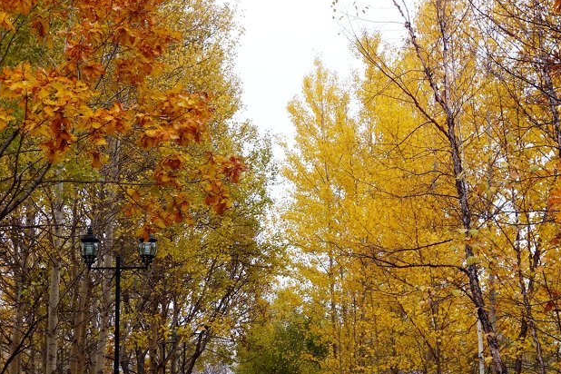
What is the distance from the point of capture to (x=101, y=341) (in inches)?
560

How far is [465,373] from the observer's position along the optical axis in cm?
1792

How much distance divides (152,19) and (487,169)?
20.4ft

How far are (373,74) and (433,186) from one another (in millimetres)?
4430

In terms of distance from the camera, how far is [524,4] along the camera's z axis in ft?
27.9

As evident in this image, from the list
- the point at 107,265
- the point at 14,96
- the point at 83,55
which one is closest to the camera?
the point at 14,96

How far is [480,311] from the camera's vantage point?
806cm

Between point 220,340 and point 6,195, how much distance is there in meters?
24.4

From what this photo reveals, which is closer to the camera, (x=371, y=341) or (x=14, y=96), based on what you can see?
(x=14, y=96)

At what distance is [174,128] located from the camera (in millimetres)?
5231

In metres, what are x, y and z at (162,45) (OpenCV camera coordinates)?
(-1.20, -1.42, 6.40)

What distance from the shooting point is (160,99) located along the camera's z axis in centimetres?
540

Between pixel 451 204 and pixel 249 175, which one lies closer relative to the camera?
pixel 451 204

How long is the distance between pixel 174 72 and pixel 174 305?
41.2 ft

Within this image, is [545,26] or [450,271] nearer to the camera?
[545,26]

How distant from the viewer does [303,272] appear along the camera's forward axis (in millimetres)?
19957

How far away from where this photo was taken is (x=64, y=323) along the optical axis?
17970 mm

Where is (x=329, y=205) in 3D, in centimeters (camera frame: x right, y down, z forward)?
(143, 55, 1896)

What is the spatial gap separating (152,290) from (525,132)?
13.2m

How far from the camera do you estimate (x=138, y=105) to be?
5.85m

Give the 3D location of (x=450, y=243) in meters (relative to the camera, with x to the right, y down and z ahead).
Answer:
(2.88, 0.96, 10.89)

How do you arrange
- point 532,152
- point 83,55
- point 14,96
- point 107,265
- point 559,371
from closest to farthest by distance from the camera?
point 14,96 → point 83,55 → point 559,371 → point 532,152 → point 107,265

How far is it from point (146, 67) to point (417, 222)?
8.57 meters
